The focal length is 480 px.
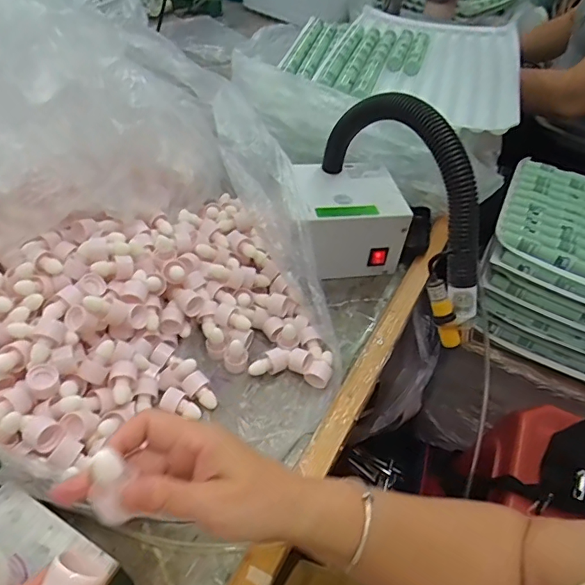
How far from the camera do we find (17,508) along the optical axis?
14.64 inches

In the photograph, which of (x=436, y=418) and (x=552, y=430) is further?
(x=436, y=418)

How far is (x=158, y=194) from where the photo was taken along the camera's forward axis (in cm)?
59.3

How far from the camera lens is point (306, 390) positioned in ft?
1.727

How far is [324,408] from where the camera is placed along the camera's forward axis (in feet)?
1.655

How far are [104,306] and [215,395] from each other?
0.474 ft

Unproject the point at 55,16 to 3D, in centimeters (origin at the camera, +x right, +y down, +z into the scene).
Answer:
(-19.1, -22.2, 38.4)

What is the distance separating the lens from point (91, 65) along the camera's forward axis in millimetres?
411

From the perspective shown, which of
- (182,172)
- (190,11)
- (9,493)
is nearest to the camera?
(9,493)

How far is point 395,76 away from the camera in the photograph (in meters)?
0.787

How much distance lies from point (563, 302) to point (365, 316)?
1.150 ft

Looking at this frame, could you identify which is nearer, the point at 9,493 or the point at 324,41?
the point at 9,493

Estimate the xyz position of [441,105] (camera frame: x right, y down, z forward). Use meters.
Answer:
(0.259, -0.325, 0.827)

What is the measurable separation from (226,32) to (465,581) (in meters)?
1.374

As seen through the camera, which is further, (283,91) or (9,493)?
(283,91)

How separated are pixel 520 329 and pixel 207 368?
0.553 meters

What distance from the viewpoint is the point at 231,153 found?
0.541 metres

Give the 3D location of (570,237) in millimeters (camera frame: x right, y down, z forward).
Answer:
(441, -88, 756)

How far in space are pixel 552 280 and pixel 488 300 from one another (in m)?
0.107

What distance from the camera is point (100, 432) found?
0.427 meters

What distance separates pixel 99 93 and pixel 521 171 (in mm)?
765

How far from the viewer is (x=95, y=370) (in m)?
0.453

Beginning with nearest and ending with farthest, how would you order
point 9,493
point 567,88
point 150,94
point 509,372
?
point 9,493 → point 150,94 → point 509,372 → point 567,88
